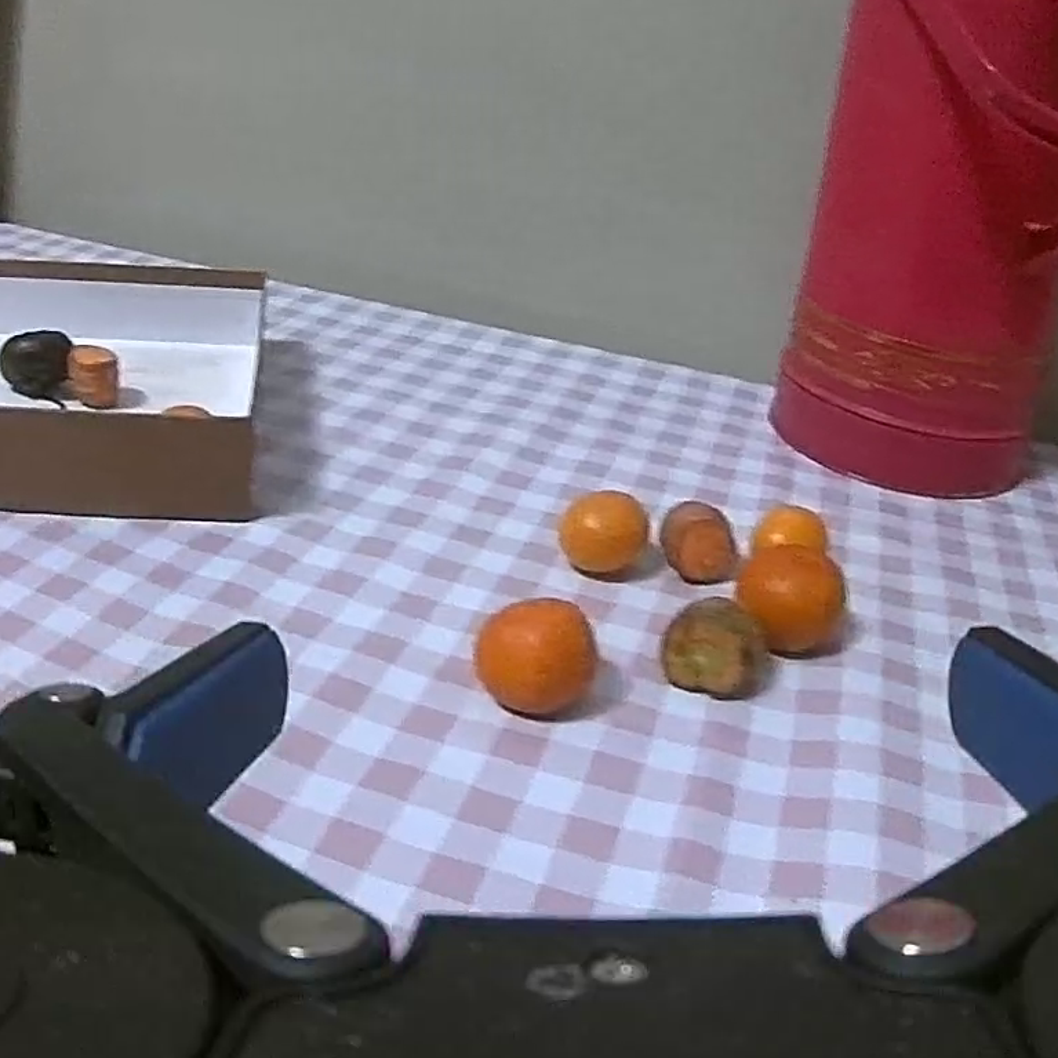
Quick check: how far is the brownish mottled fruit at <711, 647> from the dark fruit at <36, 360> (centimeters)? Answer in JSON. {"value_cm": 35.5}
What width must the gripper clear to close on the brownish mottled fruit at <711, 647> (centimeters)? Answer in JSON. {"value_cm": 3.6}
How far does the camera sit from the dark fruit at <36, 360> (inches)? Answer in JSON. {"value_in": 17.8}
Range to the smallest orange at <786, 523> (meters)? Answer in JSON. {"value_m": 0.418}
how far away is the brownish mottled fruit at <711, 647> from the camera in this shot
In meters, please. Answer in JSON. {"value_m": 0.336}
